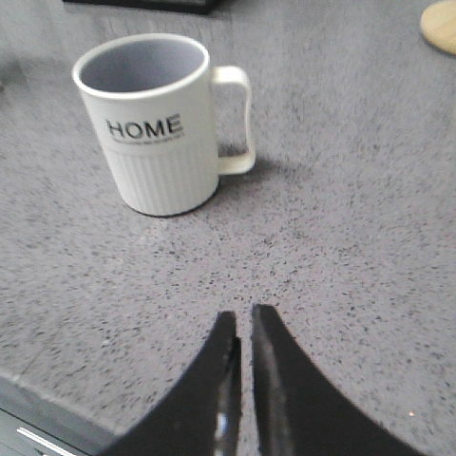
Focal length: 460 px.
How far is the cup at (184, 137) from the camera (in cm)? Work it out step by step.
Actual size ~ 11.3 cm
Edge pixels: (143, 35), (208, 196)
Size in the image = sqrt((208 - 143)**2 + (196 - 35)**2) = 174 px
Depth = focal length * actual size / size in the image = 460 * 11.3 / 174 = 29.9 cm
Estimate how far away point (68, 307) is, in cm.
27.2
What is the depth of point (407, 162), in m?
0.349
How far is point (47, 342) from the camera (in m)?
0.256
